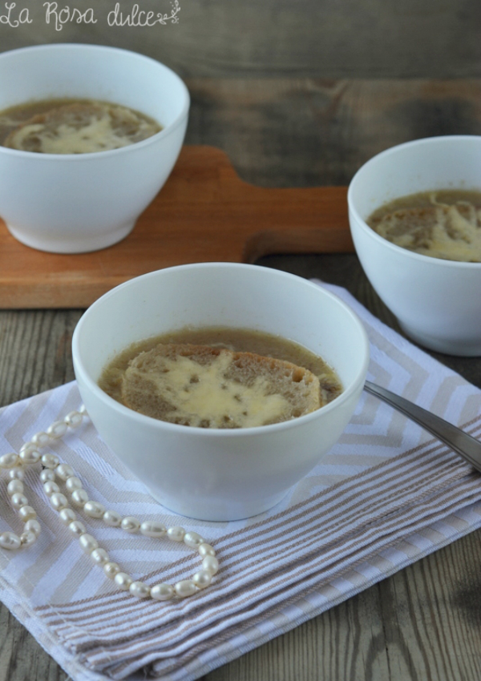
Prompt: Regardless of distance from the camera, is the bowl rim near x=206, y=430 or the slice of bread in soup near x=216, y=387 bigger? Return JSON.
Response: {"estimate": "bowl rim"}

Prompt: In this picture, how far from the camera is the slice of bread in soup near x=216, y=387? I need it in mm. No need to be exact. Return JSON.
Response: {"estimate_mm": 600}

